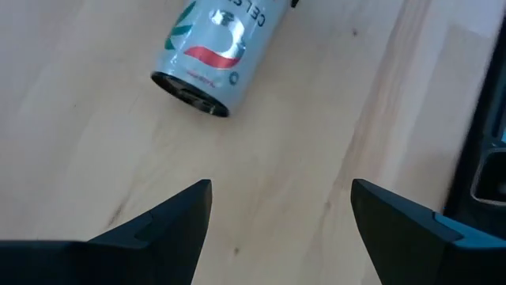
According to the wrist camera, the can sits relative to the claw's center line at 0.064 m up.
The along-axis distance from the fingertips to the can works out to 0.062 m.
Measured left/right from the fingertips, the can sits 0.030 m to the left.
